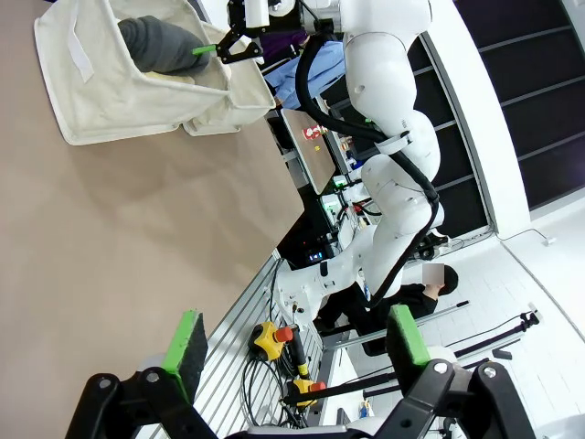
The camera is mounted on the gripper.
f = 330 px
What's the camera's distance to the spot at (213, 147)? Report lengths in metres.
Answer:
About 0.708 metres.
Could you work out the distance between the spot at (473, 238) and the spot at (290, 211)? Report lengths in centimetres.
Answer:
About 374.5 centimetres.
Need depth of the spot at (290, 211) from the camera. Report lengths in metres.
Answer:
About 1.032 metres.
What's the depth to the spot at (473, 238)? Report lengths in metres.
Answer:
About 3.913 metres.
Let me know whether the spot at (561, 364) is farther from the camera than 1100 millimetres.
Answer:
Yep.
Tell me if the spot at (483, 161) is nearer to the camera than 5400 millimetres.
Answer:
Yep.
